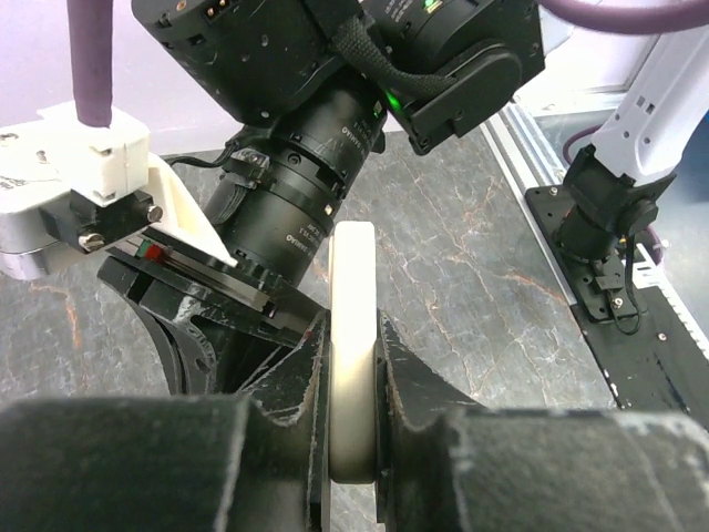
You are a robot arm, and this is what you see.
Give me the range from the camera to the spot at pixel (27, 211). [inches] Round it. about 4 in
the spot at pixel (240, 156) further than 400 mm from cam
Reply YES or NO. NO
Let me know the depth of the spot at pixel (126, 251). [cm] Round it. about 17 cm
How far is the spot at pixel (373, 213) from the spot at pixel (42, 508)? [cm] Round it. about 54 cm
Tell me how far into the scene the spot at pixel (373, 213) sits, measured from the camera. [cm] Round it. about 56 cm
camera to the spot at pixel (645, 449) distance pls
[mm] about 32 mm
